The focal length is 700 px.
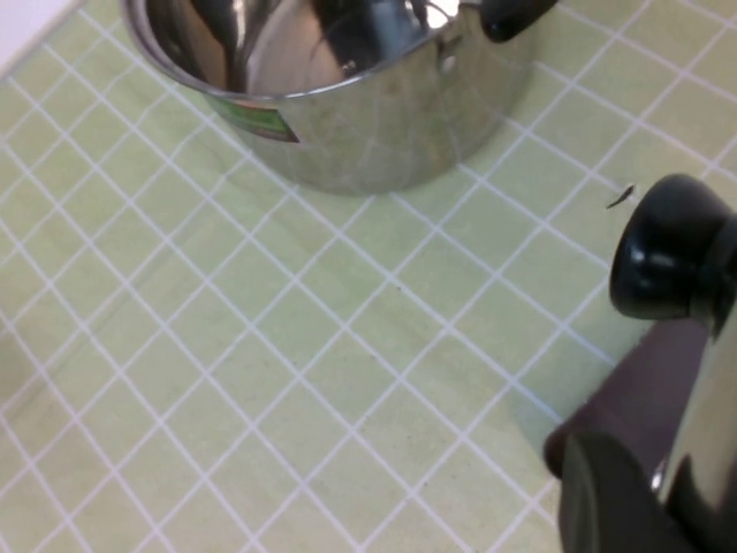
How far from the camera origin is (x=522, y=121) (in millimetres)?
432

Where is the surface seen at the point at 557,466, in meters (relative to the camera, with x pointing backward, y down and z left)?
(-0.354, 0.088, -0.097)

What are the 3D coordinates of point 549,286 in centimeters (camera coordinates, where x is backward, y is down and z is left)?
(-39.1, -0.3, -10.3)

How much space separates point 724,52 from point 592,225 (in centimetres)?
12.9

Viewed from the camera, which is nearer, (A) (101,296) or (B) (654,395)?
(B) (654,395)

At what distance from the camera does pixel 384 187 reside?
432 mm

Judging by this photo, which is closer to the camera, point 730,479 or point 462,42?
point 730,479

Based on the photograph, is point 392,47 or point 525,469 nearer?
point 525,469

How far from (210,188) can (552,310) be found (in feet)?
0.814

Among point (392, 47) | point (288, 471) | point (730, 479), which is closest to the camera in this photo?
point (730, 479)

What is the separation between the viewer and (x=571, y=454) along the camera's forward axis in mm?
111

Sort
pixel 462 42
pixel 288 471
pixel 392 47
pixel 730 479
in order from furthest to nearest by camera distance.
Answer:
1. pixel 392 47
2. pixel 288 471
3. pixel 462 42
4. pixel 730 479

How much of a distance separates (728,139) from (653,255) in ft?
0.930

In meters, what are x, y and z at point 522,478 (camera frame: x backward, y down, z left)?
(-0.362, 0.096, -0.080)

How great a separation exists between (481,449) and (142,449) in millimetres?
209

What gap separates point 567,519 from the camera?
114 mm

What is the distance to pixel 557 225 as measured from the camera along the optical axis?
40.2 cm

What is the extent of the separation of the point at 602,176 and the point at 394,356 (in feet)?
0.519

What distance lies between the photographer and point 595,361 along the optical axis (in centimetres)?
37.0

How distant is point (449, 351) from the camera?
395mm

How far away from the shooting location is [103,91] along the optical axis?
21.70 inches

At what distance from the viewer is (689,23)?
0.421 m

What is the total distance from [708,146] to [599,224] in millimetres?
73
